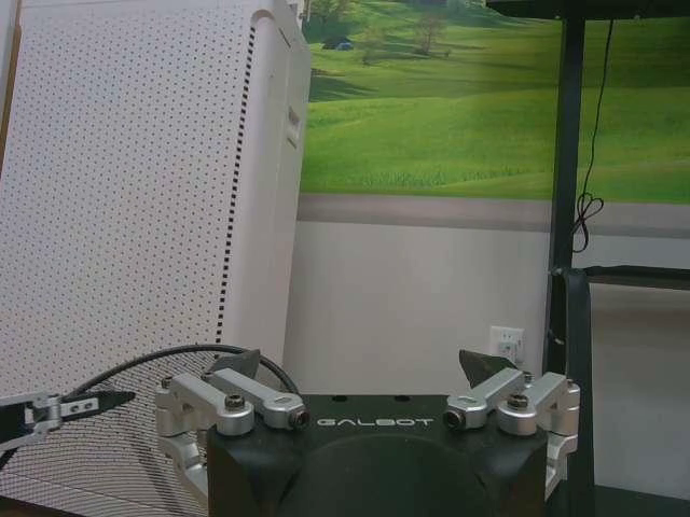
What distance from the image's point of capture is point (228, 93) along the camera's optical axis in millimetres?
739

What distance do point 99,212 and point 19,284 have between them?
8.66 inches

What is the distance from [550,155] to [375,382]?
0.76m

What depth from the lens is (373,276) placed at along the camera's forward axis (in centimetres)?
117.7

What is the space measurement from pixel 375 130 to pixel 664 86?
0.73 meters

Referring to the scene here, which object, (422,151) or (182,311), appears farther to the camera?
(422,151)

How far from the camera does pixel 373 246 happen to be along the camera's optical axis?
3.882 ft

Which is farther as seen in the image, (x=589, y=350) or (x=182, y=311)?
(x=589, y=350)

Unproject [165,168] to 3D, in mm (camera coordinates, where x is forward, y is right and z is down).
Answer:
(753, -312, -167)

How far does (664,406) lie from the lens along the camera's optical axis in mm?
996

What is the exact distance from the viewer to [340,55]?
1.25m

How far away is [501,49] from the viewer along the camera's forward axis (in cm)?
114.1

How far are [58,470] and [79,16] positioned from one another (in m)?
0.86

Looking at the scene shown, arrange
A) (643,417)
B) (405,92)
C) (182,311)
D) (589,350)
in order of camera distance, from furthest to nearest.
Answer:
(405,92)
(643,417)
(589,350)
(182,311)

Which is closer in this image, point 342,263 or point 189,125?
point 189,125

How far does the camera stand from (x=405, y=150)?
1182 mm

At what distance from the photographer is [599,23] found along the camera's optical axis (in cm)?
108.1

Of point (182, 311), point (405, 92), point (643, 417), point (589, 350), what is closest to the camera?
point (182, 311)

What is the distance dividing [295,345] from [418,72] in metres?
0.85

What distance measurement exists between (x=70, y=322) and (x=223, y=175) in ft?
1.31

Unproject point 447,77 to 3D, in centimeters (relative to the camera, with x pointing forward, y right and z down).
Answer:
(117.0, 30.3, -51.6)

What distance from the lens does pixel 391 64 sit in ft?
3.97

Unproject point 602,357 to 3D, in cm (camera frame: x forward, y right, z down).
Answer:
(103.2, 64.9, 23.6)
